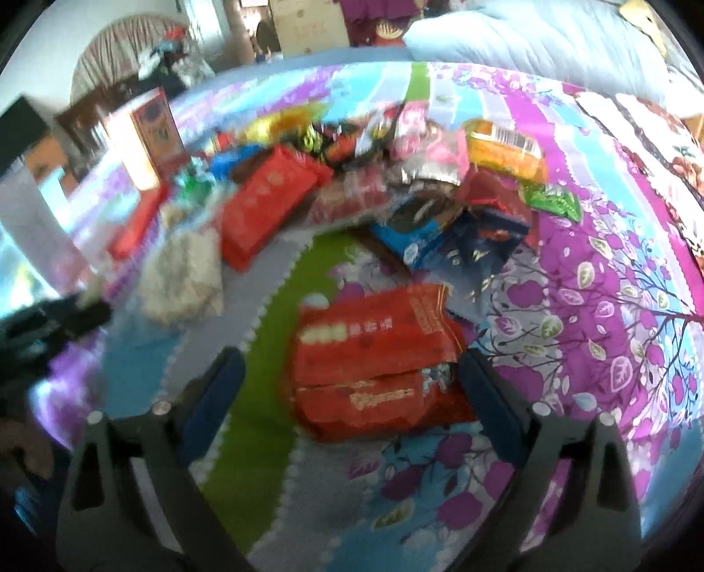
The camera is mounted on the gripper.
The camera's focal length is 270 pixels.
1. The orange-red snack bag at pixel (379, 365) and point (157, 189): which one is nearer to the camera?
orange-red snack bag at pixel (379, 365)
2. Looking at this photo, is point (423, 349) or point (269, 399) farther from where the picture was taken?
point (269, 399)
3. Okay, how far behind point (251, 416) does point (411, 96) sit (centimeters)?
24.6
